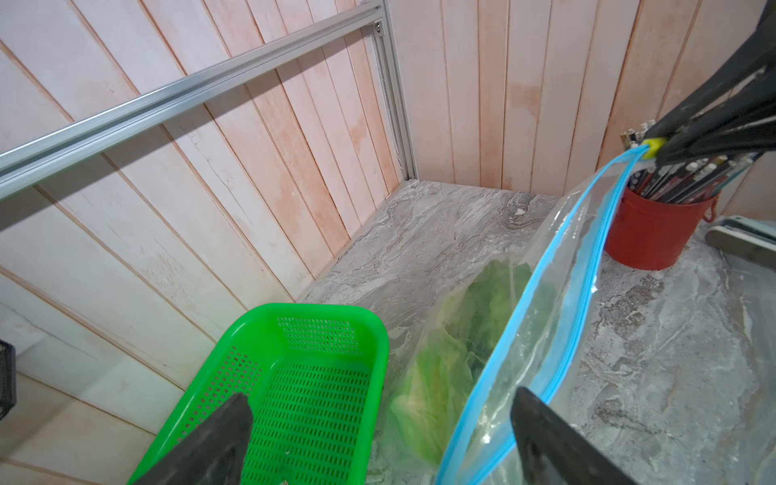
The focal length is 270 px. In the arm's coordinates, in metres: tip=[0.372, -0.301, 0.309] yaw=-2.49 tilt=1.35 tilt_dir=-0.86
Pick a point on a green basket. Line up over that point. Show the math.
Green basket: at (303, 357)
Spot straight below the gripper: below the picture
Error right in the picture ≈ -0.212 m
Error up in the picture ≈ 0.196 m
Picture right, in the arm's axes = (cos(yaw), sin(yaw)) = (cos(-2.49), sin(-2.49)) = (-0.795, -0.606)
Picture up, in the arm's axes = (-sin(yaw), cos(yaw)) = (0.606, -0.795)
Move = error right * picture right + error up * picture up = -0.212 * (-0.795, -0.606) + 0.196 * (0.606, -0.795) = (0.287, -0.027) m
Target = tip + move = (0.372, -0.301) + (0.287, -0.027) = (0.659, -0.328) m
Distance to move = sqrt(0.287^2 + (-0.027)^2) = 0.288 m
Lined up before the move (within 0.02 m)? 0.288 >= 0.02, so no
